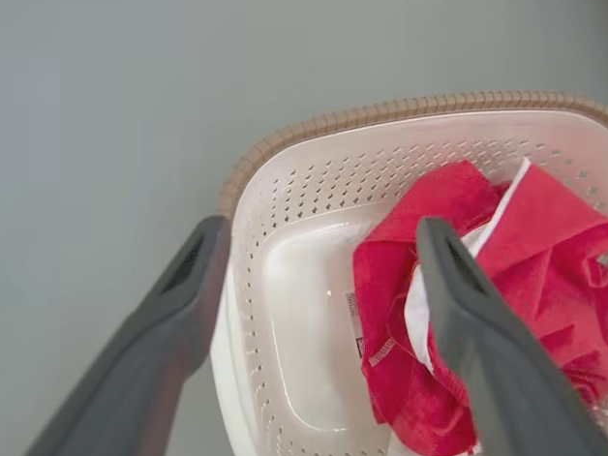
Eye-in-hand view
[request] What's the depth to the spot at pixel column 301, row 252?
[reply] I'd estimate 377 mm.
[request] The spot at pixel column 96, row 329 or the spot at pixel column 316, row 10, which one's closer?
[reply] The closer one is the spot at pixel column 96, row 329.
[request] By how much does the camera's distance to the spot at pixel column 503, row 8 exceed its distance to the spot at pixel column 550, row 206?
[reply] My estimate is 211 mm.
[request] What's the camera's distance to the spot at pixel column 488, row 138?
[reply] Roughly 318 mm from the viewpoint.
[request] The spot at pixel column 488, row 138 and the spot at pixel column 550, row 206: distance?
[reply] About 64 mm.
